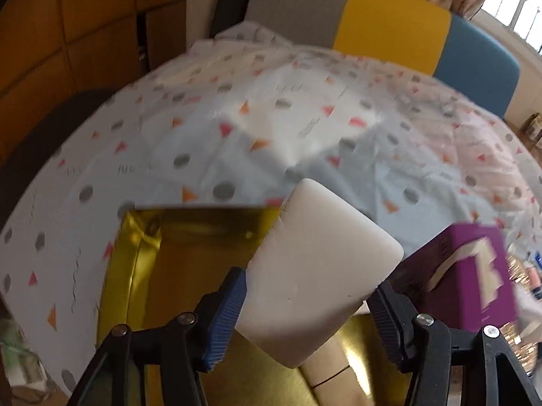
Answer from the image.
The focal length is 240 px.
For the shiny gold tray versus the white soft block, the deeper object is the shiny gold tray.
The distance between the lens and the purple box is 16 cm.
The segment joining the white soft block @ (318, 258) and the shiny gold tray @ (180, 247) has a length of 21 cm.
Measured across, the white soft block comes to 6 cm.
